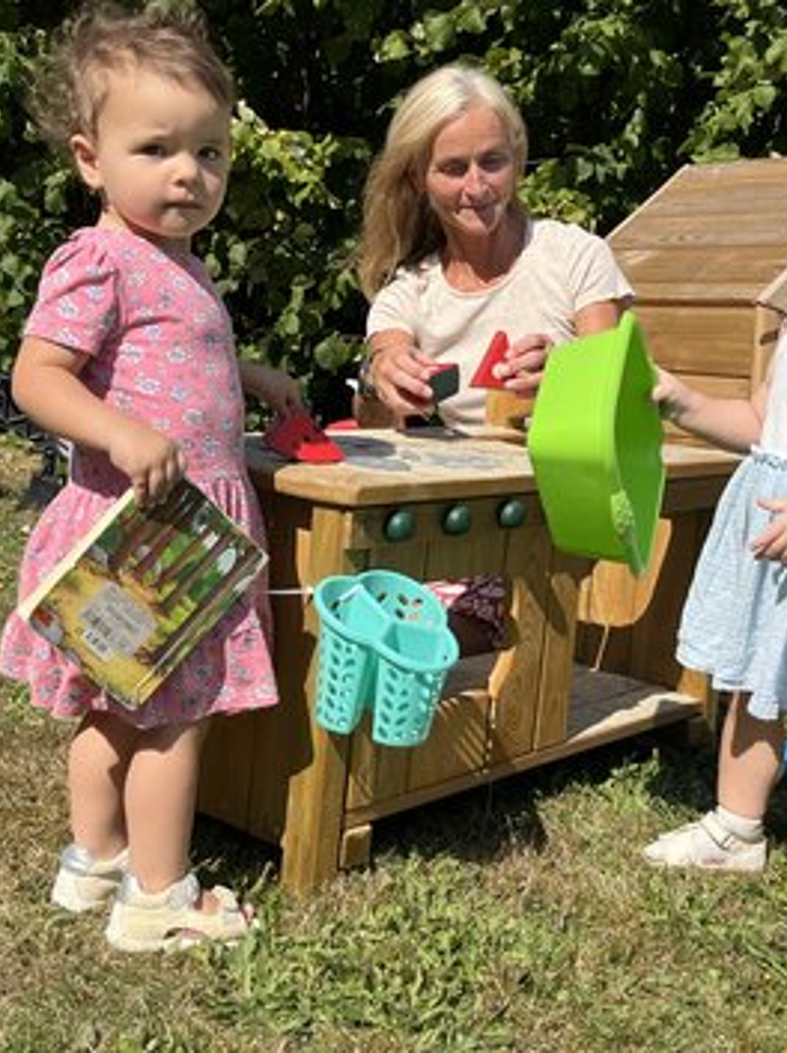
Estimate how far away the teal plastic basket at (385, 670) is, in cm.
227.9
